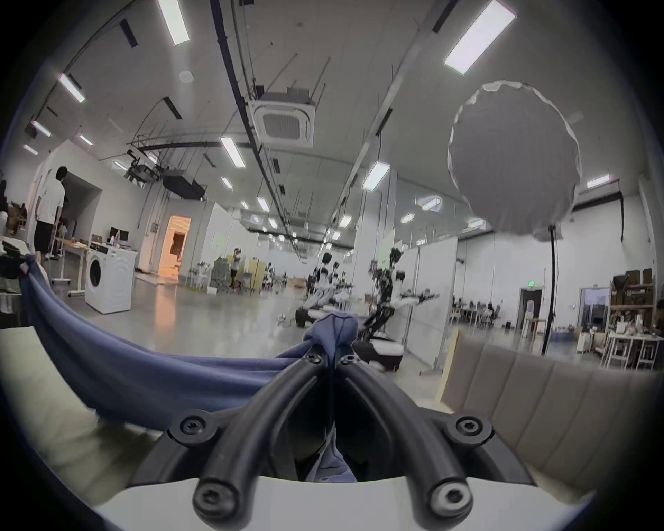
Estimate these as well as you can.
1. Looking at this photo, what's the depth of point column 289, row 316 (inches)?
about 172.6 inches
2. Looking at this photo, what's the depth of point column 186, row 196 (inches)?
about 230.3 inches
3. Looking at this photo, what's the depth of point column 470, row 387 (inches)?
about 22.1 inches
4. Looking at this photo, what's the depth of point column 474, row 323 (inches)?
about 295.8 inches
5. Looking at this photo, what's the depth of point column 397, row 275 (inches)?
about 84.5 inches
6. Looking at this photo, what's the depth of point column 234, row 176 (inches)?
about 282.4 inches
